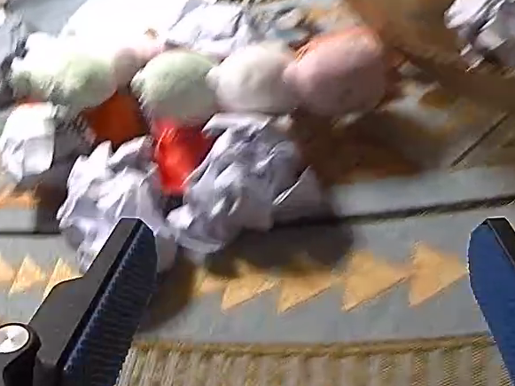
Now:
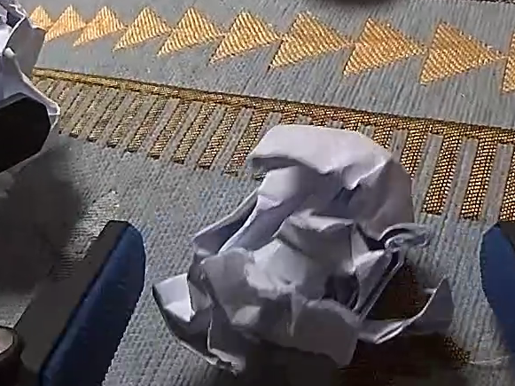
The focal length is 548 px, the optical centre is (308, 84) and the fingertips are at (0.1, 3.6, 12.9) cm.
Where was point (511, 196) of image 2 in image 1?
out of view
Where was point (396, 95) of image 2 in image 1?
[261, 325]
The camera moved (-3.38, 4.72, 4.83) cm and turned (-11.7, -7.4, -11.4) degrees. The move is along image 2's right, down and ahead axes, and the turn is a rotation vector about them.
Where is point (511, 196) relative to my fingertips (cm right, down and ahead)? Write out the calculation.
Same point in image 1: out of view, so can't triangulate
Depth by eye ≈ 13.9 cm
Right of the camera ≈ 5.5 cm
Down from the camera ≈ 3.0 cm
Offset = (right, down, depth) - fingertips = (5.5, 3.0, 13.9) - (0.1, 3.6, 12.9) = (5.4, -0.6, 1.0) cm
If I closed now, would that point be between the fingertips? no
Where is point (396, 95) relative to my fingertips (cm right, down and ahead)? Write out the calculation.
Same point in image 1: (261, 325)
Lens distortion: too large to triangulate
Depth by eye ≈ 17.3 cm
Right of the camera = (x - centre x) * depth / focal length = (396 - 308) * 17.3 / 548 = 2.8 cm
Down from the camera = (y - centre y) * depth / focal length = (95 - 84) * 17.3 / 548 = 0.3 cm
Offset = (right, down, depth) - fingertips = (2.8, 0.3, 17.3) - (0.1, 3.6, 12.9) = (2.7, -3.3, 4.4) cm
If I closed now, would that point be between the fingertips? no
